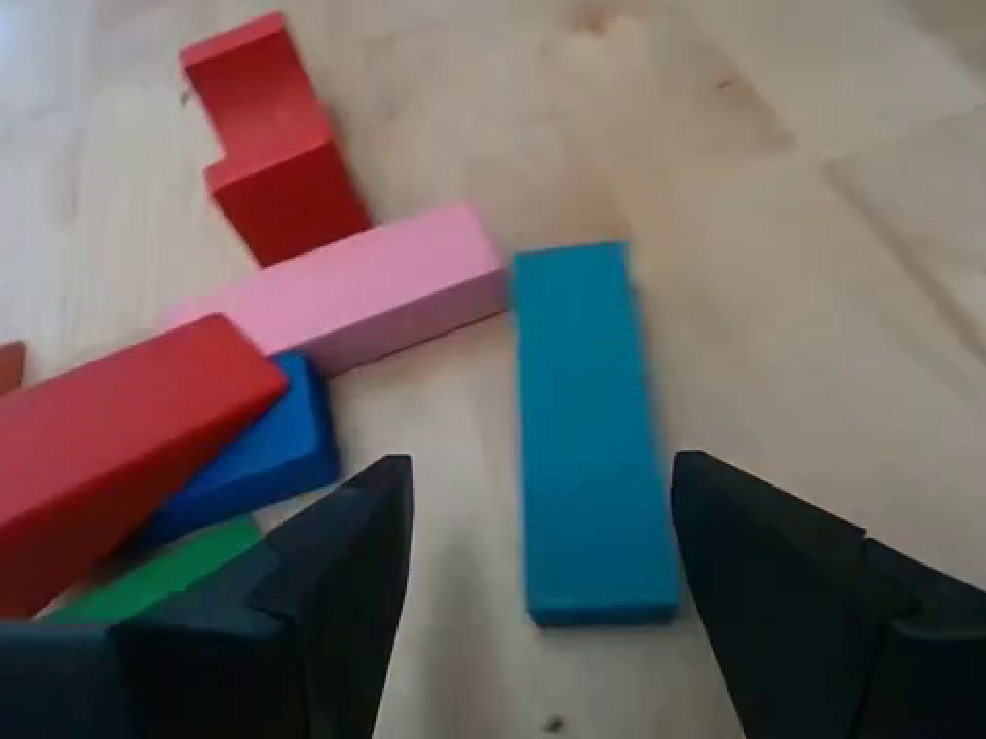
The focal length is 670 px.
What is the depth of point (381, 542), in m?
0.084
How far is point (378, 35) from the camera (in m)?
0.214
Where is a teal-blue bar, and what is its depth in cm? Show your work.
Location: (588, 434)
Opposite edges: (521, 438), (656, 432)
Size in pixels = √((656 - 521)² + (438 - 432)²) = 135 px
Real size ≈ 2.3 cm
Depth = focal length × real size / size in pixels = 670 × 2.3 / 135 = 11.4 cm
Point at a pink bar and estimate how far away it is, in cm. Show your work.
Location: (362, 292)
Opposite edges: (323, 249), (365, 364)
Size in pixels = √((365 - 323)² + (364 - 249)²) = 122 px
Real size ≈ 2.8 cm
Depth = focal length × real size / size in pixels = 670 × 2.8 / 122 = 15.4 cm
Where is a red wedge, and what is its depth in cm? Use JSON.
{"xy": [72, 462], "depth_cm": 11.0}
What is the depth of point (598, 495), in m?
0.110
